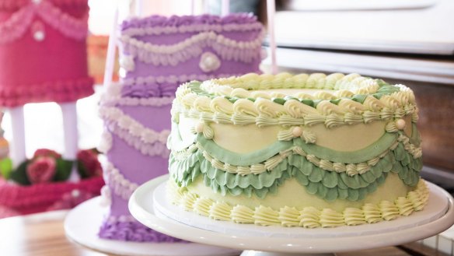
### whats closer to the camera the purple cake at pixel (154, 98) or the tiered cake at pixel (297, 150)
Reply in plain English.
Between the purple cake at pixel (154, 98) and the tiered cake at pixel (297, 150), the lens is nearest to the tiered cake.

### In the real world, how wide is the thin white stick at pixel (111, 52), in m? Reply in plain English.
The thin white stick at pixel (111, 52) measures 0.008 meters across.

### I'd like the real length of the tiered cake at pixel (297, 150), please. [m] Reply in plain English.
The estimated length of the tiered cake at pixel (297, 150) is 0.223 meters.

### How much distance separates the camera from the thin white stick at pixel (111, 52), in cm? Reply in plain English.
Relative to the camera, the thin white stick at pixel (111, 52) sits at a depth of 118.1 centimeters.

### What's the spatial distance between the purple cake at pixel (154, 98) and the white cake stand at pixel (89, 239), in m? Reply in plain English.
The actual distance between the purple cake at pixel (154, 98) and the white cake stand at pixel (89, 239) is close to 0.175 meters.

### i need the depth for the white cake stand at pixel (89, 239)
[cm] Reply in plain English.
The camera sees the white cake stand at pixel (89, 239) at a depth of 114.7 centimeters.

